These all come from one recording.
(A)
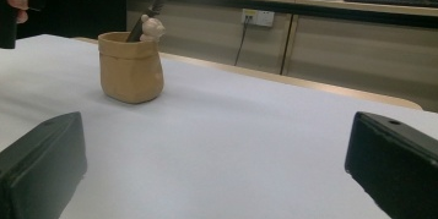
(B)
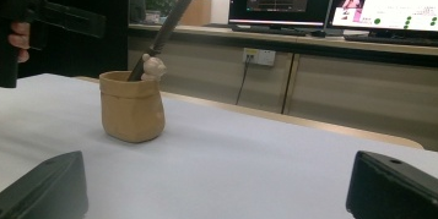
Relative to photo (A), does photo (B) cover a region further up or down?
up
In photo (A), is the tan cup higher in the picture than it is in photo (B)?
yes
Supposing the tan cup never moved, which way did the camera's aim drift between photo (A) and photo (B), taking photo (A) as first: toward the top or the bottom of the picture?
the top
